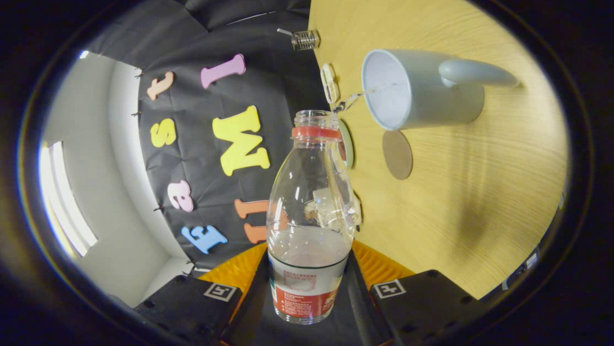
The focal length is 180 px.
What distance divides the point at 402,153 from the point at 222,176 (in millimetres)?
913

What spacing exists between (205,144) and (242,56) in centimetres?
60.1

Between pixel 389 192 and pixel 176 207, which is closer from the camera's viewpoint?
pixel 389 192

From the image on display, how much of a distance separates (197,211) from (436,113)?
4.197ft

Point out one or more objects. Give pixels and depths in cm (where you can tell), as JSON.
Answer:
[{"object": "cup", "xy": [421, 90], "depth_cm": 8.7}, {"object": "gripped bottle", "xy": [310, 214], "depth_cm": 10.1}, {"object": "coaster", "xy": [397, 154], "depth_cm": 27.4}, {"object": "wooden table", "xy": [477, 197]}]

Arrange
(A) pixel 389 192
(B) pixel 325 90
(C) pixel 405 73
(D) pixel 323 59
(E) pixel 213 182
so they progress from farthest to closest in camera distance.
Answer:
(E) pixel 213 182 → (B) pixel 325 90 → (D) pixel 323 59 → (A) pixel 389 192 → (C) pixel 405 73

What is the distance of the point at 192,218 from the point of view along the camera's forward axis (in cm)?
104.1

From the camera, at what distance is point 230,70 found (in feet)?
2.486

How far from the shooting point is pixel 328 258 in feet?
0.332

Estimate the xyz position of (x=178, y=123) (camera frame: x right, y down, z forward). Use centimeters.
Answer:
(-79.9, -34.8, 87.6)

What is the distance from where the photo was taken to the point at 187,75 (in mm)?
779

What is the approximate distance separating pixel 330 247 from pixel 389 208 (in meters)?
0.299

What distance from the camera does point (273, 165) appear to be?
87.4 centimetres

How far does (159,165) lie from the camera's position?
0.965 metres

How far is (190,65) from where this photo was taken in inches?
29.70

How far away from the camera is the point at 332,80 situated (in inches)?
20.02

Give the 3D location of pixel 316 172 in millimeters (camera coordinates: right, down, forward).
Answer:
(6, 0, 104)

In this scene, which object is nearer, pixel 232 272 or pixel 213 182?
pixel 232 272
